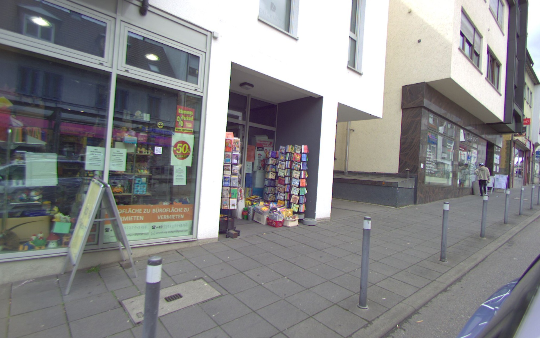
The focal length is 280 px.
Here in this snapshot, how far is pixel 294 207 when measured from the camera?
6.58 m

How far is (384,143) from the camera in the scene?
1139 centimetres

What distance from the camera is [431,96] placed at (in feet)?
34.0

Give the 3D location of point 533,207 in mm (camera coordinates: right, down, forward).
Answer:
(10350, 1546, 10828)

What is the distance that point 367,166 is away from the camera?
11923 mm

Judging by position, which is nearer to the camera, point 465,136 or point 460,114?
point 460,114

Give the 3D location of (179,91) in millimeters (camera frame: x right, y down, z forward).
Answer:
(-1375, -1128, 4440)

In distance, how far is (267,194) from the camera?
293 inches

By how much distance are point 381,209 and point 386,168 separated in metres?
3.18

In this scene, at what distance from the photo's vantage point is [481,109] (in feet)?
44.9

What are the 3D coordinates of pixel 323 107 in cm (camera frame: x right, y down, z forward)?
(136, -134, 668)

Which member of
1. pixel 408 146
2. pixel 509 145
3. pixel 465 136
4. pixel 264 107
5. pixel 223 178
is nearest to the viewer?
pixel 223 178

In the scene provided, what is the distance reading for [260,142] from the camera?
7756 mm

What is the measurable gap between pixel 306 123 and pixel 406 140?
5.62 meters

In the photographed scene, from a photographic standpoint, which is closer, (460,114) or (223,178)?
(223,178)

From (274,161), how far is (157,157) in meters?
3.71

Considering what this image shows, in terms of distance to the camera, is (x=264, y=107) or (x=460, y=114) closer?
(x=264, y=107)

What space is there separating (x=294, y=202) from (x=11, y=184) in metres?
6.23

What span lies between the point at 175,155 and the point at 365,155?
9.51 m

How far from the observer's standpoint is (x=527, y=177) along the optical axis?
25421 mm

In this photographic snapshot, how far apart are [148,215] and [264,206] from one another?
3.35 metres

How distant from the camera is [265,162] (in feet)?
25.6

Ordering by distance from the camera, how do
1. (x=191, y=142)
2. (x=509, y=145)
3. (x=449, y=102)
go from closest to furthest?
(x=191, y=142) → (x=449, y=102) → (x=509, y=145)
